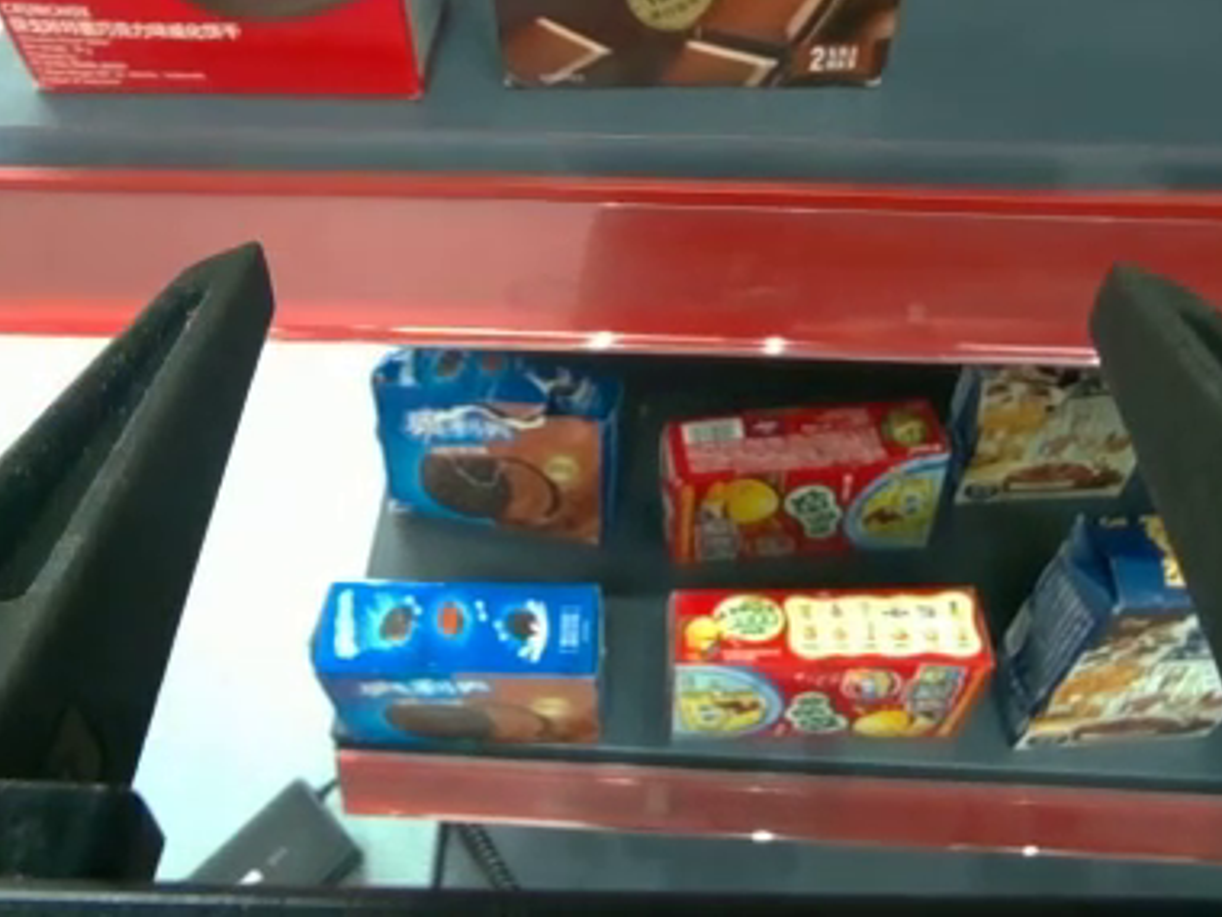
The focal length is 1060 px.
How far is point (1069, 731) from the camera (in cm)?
52.2
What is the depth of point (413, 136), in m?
0.240
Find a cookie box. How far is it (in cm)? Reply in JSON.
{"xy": [795, 661], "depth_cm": 48.6}
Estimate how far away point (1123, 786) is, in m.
0.520
